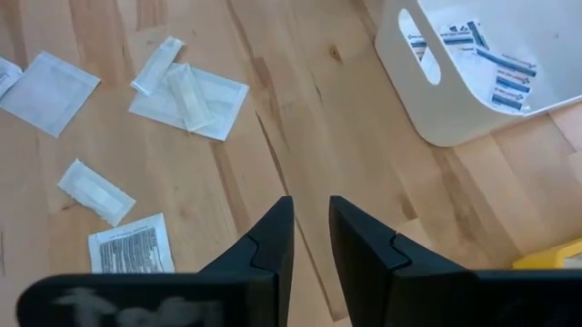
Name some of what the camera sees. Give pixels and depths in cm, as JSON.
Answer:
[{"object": "white bin", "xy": [427, 114], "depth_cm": 21.4}]

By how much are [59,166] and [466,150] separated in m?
0.325

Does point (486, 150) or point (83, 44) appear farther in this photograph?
point (83, 44)

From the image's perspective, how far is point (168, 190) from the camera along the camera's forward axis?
22.7 centimetres

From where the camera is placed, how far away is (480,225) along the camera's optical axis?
0.221m

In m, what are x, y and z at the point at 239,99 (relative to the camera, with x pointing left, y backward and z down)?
(0.042, -0.249, -0.053)

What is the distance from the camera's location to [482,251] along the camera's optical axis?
0.216 meters

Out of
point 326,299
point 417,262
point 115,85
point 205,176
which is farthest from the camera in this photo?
point 115,85

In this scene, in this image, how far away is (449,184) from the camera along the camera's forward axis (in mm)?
230

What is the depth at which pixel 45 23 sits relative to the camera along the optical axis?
0.270 meters

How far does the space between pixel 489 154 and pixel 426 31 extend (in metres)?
0.122

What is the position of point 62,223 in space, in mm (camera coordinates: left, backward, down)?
(171, -220, 46)

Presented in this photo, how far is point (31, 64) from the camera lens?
258 mm

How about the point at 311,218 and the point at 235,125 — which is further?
the point at 235,125

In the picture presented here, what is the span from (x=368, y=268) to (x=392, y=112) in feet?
0.658

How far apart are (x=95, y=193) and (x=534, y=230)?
33.4cm

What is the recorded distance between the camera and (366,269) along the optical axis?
2.79 inches

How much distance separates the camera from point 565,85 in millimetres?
244
